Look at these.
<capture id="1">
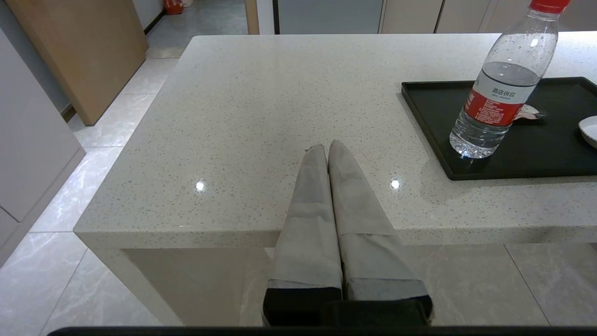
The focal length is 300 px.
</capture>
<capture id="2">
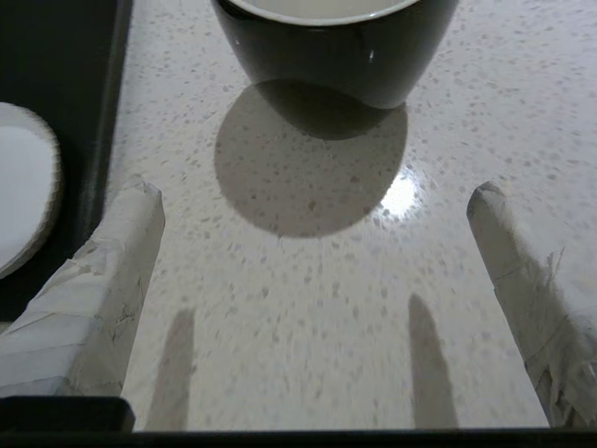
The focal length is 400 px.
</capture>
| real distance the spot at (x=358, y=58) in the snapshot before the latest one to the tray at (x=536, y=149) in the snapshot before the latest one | 38.7 cm |
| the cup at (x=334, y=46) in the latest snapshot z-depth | 12.1 cm |
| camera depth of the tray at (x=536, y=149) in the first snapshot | 45.9 cm |
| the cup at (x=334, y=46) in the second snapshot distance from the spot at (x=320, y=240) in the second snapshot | 9.3 cm |
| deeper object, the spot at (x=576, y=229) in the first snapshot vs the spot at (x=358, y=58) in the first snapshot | the spot at (x=358, y=58) in the first snapshot |
